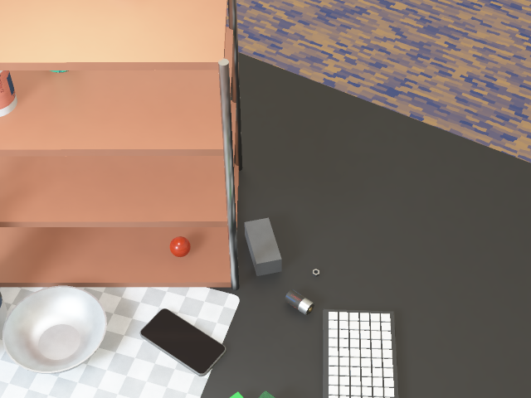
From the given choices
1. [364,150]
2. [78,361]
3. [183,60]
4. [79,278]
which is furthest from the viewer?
[364,150]

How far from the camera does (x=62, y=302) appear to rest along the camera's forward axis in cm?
166.9

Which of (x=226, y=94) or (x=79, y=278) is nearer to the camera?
(x=226, y=94)

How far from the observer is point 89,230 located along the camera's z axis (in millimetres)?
1791

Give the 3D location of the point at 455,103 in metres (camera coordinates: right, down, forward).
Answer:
(0.628, -0.316, 3.008)

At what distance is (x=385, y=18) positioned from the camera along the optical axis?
10.850 ft

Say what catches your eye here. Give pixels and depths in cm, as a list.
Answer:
- phone (182, 342): 162.9 cm
- ball (180, 246): 171.8 cm

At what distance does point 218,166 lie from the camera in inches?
65.33

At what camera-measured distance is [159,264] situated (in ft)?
5.695

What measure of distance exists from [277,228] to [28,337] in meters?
0.519

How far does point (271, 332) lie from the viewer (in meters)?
1.652

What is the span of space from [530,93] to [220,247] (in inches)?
65.55

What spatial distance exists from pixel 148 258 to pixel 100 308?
0.516ft

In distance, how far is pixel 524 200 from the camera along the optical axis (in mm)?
1859

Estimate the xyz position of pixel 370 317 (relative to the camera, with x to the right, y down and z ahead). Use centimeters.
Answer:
(19.1, 21.6, 165.5)

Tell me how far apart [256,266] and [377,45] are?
1.689 m

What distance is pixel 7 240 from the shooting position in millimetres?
1775

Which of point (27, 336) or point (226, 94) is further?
point (27, 336)
